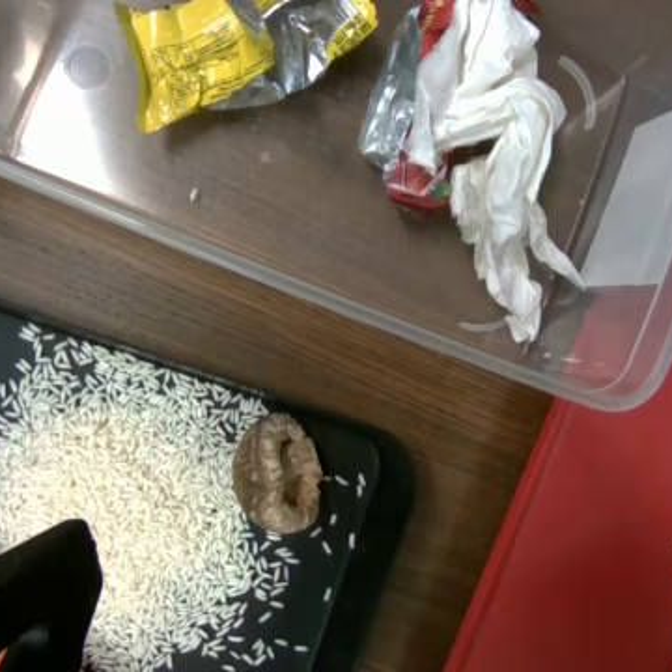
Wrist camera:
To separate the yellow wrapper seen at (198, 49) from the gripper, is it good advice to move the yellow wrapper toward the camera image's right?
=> no
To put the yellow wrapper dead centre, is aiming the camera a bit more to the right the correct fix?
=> no
